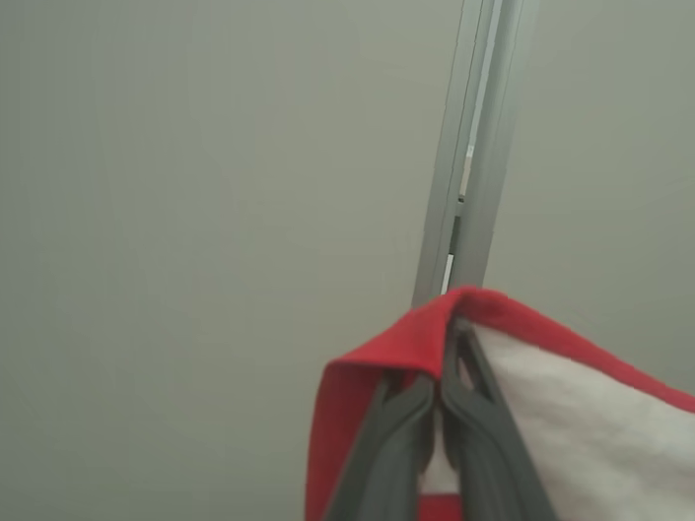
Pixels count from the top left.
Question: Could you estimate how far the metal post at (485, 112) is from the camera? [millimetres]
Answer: 493 millimeters

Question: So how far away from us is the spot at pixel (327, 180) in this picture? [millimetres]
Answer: 484 millimeters

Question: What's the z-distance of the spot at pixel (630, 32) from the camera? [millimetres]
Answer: 485 millimeters

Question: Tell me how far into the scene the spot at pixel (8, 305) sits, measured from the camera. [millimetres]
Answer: 469 millimeters

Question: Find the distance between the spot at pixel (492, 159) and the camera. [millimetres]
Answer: 503 millimeters

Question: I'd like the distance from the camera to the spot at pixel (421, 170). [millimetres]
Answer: 495 millimeters

